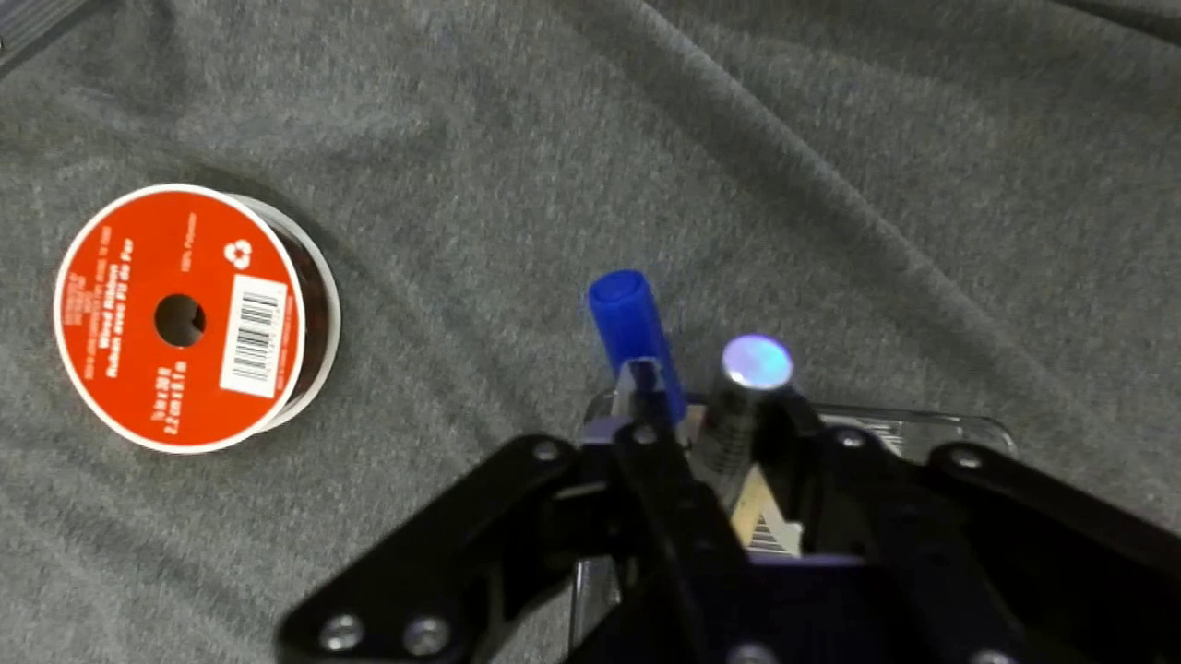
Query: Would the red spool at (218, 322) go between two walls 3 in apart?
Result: no
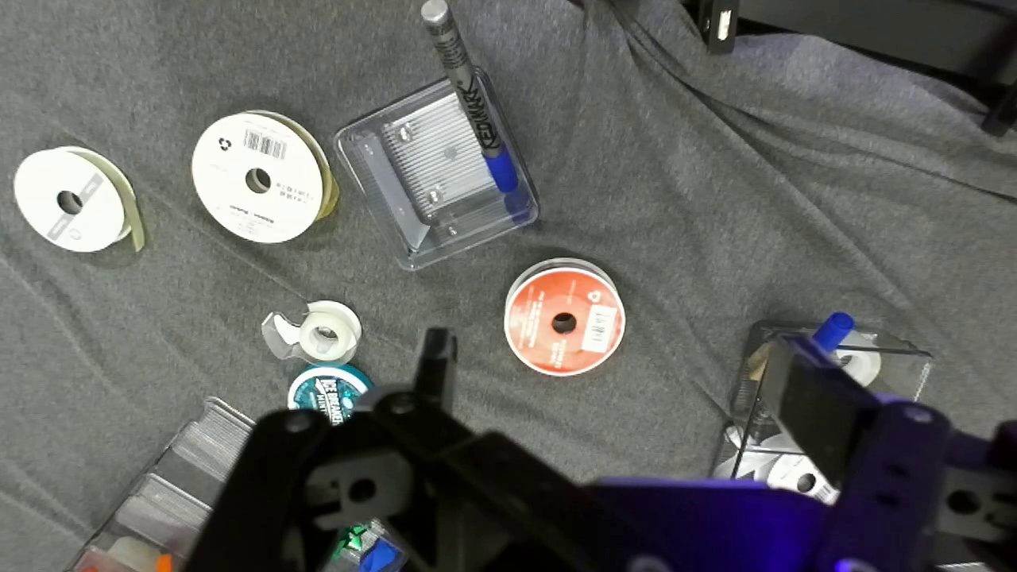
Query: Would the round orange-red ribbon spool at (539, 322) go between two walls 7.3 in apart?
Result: yes
